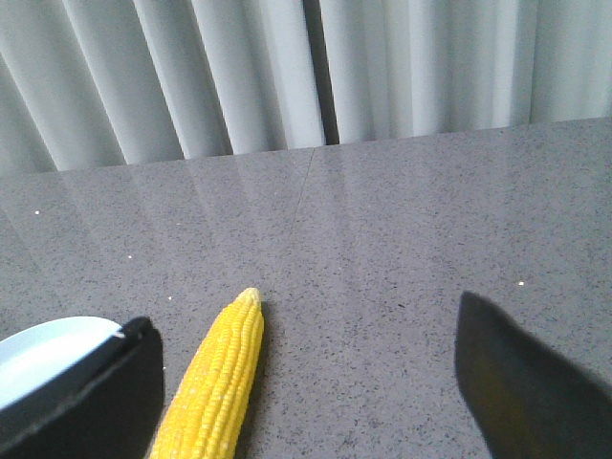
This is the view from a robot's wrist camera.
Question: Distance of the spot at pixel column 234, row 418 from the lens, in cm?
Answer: 31.7 centimeters

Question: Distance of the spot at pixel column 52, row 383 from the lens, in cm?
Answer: 8.3 centimeters

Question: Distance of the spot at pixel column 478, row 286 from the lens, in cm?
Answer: 42.4 centimeters

